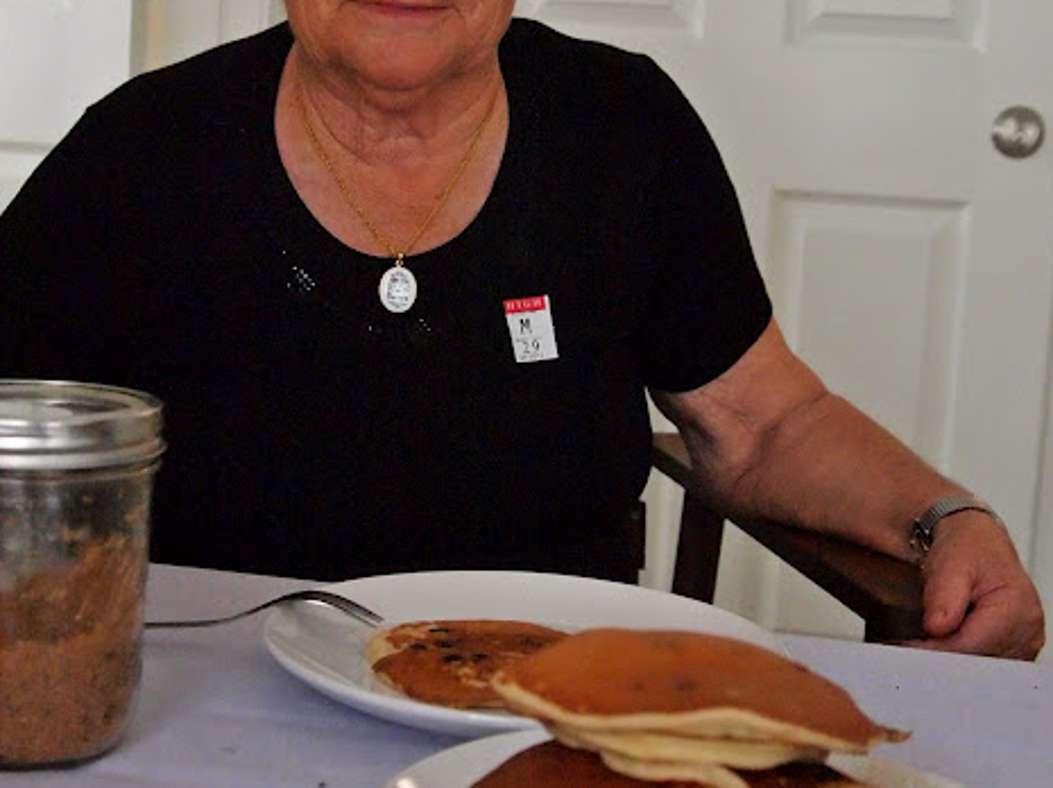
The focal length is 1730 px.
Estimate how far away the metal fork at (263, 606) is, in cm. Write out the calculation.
Opposite edges: (144, 622), (380, 616)
Real size: about 14.5 cm
Apparent size = sqrt((380 - 144)^2 + (622 - 616)^2) = 236 px
Distance from the camera = focal length * real size / apparent size = 1730 * 14.5 / 236 = 106.3 cm
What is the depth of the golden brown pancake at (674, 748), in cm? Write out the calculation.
Opposite edges: (563, 743), (802, 759)
Real size: about 8.8 cm
Apparent size = sqrt((802 - 563)^2 + (759 - 743)^2) = 240 px
Distance from the camera = focal length * real size / apparent size = 1730 * 8.8 / 240 = 63.4 cm
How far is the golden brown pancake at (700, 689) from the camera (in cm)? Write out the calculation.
Opposite edges: (506, 699), (905, 733)
Real size: about 15.0 cm
Apparent size = sqrt((905 - 506)^2 + (733 - 699)^2) = 400 px
Distance from the camera = focal length * real size / apparent size = 1730 * 15.0 / 400 = 64.9 cm
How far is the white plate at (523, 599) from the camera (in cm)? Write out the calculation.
Opposite edges: (264, 645), (775, 645)
Real size: about 33.3 cm
Apparent size = 775 - 264 = 511 px
Distance from the camera = focal length * real size / apparent size = 1730 * 33.3 / 511 = 112.7 cm
